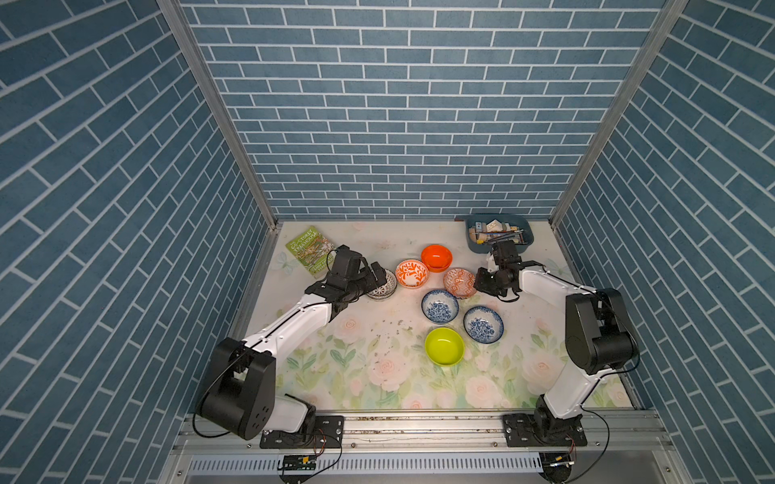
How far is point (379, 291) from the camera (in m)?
0.989
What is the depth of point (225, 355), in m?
0.438
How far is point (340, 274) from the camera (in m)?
0.673
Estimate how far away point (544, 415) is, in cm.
66.6
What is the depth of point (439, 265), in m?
1.062
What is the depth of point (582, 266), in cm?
109.8
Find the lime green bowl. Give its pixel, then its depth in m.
(445, 347), 0.893 m
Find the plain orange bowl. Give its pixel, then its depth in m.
(436, 258), 1.080 m
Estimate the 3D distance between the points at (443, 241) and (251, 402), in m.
0.870
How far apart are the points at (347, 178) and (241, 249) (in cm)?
44.9
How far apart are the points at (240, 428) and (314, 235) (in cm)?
78.3
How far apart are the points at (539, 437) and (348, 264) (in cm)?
62.5
